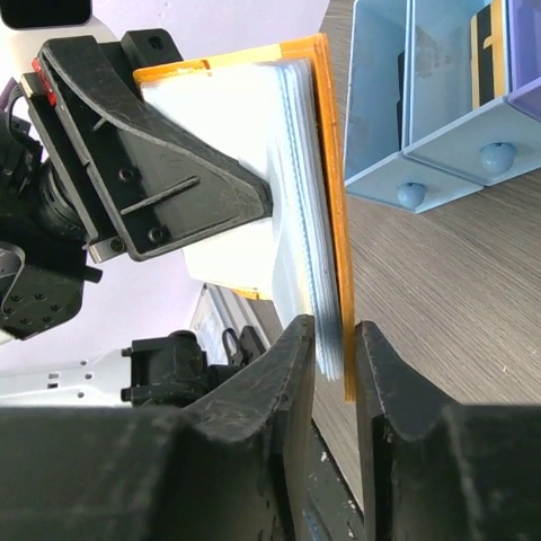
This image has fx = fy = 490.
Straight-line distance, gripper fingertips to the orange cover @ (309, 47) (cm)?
~7.8 cm
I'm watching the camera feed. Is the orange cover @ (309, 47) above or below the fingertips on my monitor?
above
